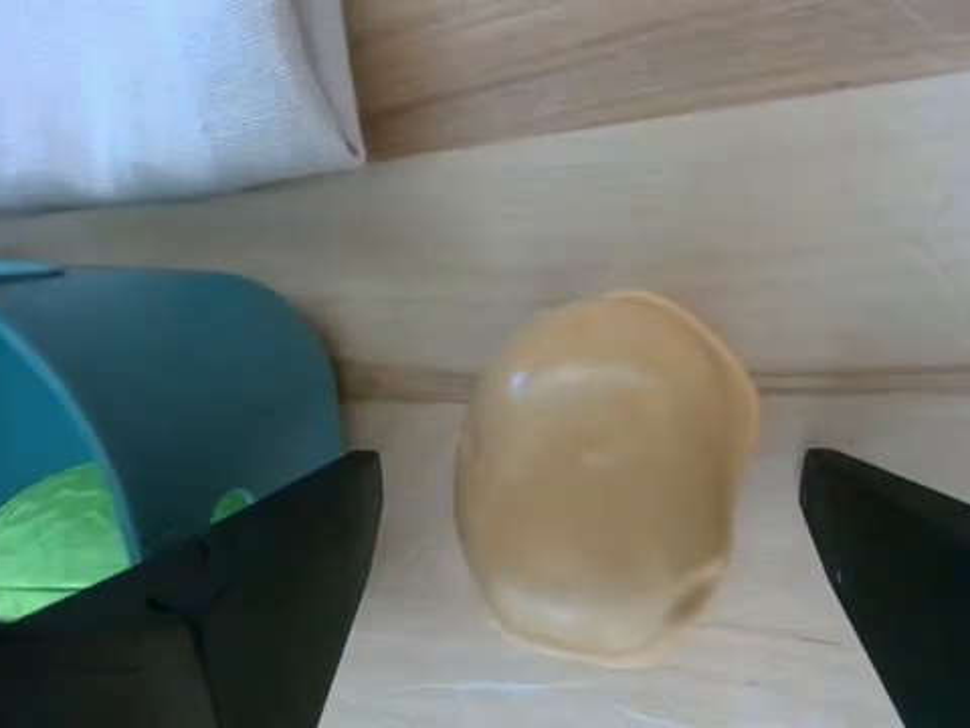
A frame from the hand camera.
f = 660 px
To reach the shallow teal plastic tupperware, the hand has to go left.
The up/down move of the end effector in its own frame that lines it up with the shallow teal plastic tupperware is 22 mm up.
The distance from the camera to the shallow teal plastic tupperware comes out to 98 mm.
